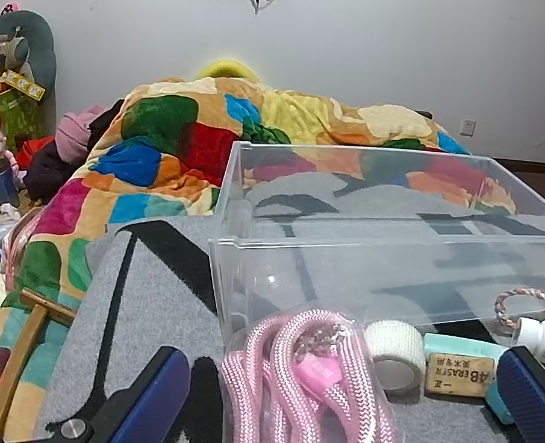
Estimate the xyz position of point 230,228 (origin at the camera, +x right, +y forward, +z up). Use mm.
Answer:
(-25, 219, -4)

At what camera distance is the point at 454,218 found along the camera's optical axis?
14.28 inches

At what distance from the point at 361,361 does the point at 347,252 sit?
6.0 centimetres

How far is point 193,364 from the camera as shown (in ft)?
0.682

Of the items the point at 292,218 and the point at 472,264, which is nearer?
the point at 472,264

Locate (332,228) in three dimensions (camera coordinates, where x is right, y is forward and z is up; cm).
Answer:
(5.6, 34.3, -0.6)

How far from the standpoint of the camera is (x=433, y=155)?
0.326m

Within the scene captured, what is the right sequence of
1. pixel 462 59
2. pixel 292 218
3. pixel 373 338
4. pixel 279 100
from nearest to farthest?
pixel 373 338 → pixel 292 218 → pixel 279 100 → pixel 462 59

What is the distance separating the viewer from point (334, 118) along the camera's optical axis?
0.875 m

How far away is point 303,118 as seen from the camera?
0.879m

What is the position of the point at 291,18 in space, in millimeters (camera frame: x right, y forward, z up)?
(47, 1515, 923)

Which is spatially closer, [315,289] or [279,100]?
[315,289]

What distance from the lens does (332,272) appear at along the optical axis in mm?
200

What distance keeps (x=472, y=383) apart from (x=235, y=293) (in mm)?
144

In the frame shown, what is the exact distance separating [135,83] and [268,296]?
5.624ft

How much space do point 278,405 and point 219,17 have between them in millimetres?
1689

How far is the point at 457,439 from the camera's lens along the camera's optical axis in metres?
0.152

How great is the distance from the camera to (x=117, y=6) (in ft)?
4.598

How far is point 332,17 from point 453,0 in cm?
62.5

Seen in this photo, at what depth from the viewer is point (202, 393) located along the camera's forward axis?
0.620ft

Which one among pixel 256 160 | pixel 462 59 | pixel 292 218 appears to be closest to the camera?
pixel 256 160

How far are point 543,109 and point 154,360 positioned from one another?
248.7 cm
